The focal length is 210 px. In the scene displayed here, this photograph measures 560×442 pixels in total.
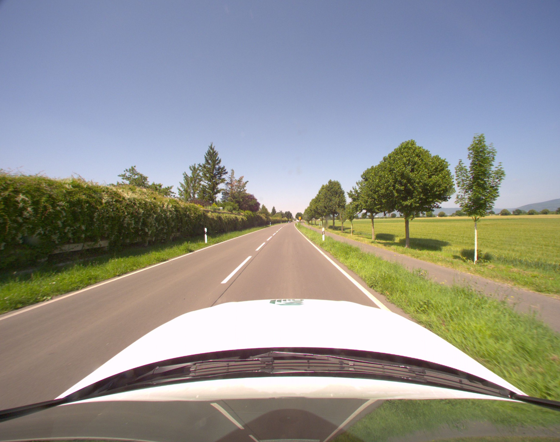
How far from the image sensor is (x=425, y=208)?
583 inches

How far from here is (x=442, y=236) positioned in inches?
930

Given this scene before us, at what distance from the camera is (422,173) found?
46.4 feet

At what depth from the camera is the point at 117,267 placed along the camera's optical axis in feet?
21.9

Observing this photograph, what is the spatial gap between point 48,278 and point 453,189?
20.4m

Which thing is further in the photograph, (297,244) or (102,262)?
(297,244)

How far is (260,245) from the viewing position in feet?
43.2

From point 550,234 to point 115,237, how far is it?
42.6 metres

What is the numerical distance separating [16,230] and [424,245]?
24.3 m

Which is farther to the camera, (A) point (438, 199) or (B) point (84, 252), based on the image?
(A) point (438, 199)

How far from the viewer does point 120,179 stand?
2352 centimetres

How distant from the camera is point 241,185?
42.2m

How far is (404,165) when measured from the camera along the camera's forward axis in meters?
15.2

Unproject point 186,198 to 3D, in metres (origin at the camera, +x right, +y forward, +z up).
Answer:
(-17.97, 38.45, 3.86)

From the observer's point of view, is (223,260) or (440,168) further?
(440,168)

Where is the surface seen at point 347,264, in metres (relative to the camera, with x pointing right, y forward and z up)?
(2.10, 6.96, -1.46)

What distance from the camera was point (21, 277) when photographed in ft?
17.1

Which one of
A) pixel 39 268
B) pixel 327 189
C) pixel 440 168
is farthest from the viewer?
pixel 327 189

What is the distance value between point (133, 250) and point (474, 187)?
17115 millimetres

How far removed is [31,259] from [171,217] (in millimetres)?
7320

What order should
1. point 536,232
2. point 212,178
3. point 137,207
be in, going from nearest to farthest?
1. point 137,207
2. point 536,232
3. point 212,178

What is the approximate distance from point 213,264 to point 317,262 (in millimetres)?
3770

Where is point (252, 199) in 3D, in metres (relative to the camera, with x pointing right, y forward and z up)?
(-7.02, 47.26, 4.59)
